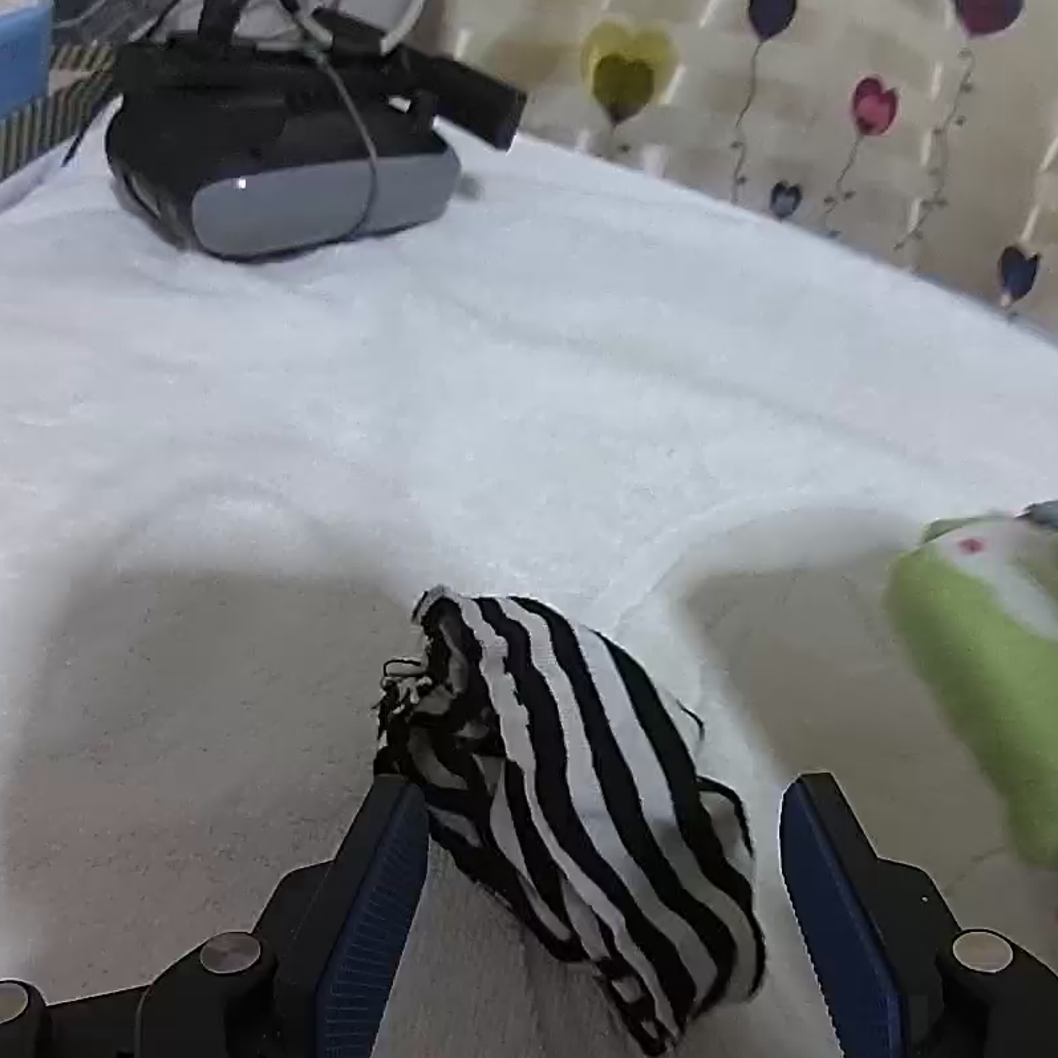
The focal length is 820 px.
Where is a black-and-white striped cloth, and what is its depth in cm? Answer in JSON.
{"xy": [552, 766], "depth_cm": 12.8}
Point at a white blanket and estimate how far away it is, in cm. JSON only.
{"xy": [7, 671], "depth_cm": 14.5}
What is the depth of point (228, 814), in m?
0.145
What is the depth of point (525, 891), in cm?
12.8
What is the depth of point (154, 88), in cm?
22.1
